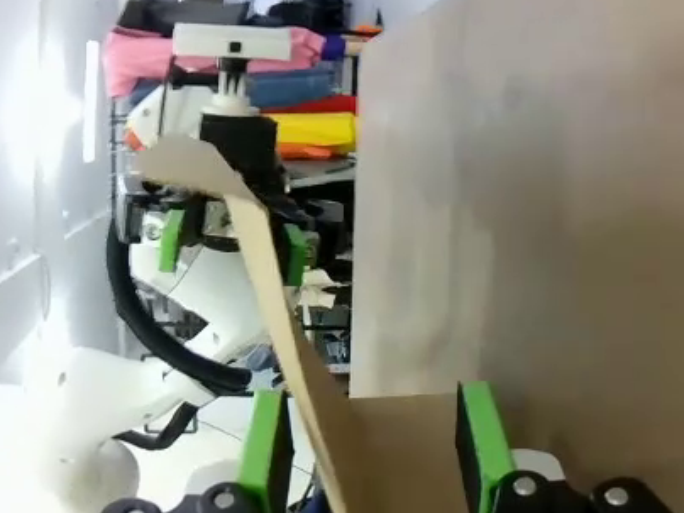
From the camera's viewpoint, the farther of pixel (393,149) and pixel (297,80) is pixel (297,80).
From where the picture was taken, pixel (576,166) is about 265 millimetres away.
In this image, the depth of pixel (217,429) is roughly 1820 millimetres.
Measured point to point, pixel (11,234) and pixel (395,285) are 3471 millimetres apart.
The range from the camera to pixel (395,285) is 629 millimetres.
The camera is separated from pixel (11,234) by 3400 millimetres.
